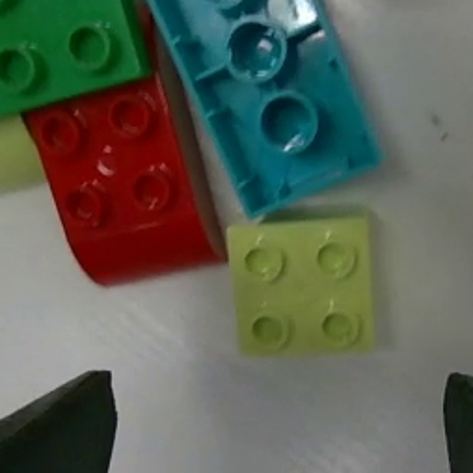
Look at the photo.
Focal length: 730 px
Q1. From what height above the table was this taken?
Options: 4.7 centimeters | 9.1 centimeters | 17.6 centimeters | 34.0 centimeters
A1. 17.6 centimeters

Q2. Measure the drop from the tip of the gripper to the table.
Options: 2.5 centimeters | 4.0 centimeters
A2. 4.0 centimeters

